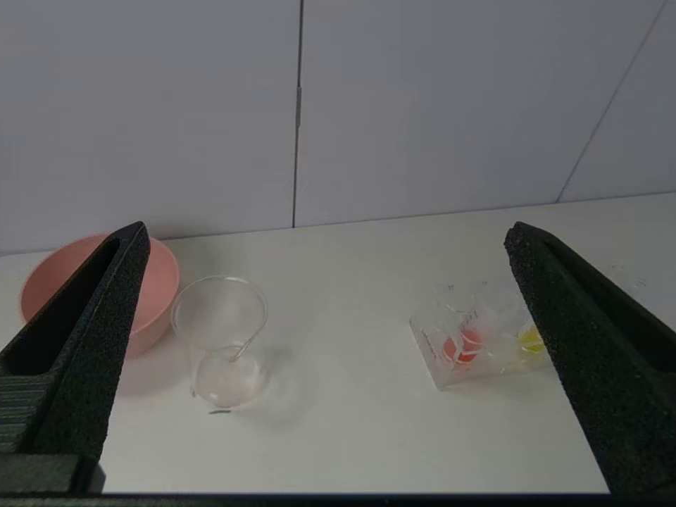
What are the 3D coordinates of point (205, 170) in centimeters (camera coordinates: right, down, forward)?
(-15.6, -9.7, 51.8)

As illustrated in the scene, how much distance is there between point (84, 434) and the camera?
0.078 m

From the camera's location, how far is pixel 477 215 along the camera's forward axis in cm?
66.5

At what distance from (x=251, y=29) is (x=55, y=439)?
0.433 meters

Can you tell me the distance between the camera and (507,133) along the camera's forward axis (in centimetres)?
59.2

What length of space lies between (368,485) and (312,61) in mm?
404

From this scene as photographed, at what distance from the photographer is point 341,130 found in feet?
1.734

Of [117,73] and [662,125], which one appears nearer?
[117,73]

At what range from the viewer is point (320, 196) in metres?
0.589

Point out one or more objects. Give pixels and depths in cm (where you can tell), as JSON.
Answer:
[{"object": "red tube", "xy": [456, 347], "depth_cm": 43.1}, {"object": "beaker", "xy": [222, 339]}, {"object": "yellow tube", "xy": [530, 339]}]

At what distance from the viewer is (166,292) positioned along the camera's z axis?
0.457 metres

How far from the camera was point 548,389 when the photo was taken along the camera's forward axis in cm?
47.8

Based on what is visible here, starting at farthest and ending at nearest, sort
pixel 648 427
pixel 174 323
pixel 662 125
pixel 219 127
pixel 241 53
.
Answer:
pixel 662 125, pixel 219 127, pixel 241 53, pixel 174 323, pixel 648 427

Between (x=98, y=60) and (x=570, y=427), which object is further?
(x=570, y=427)

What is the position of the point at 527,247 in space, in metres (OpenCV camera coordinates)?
(0.046, -0.001, 0.116)

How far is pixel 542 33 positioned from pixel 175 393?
536 mm

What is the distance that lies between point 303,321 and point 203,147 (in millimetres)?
225

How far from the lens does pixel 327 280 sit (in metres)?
0.555
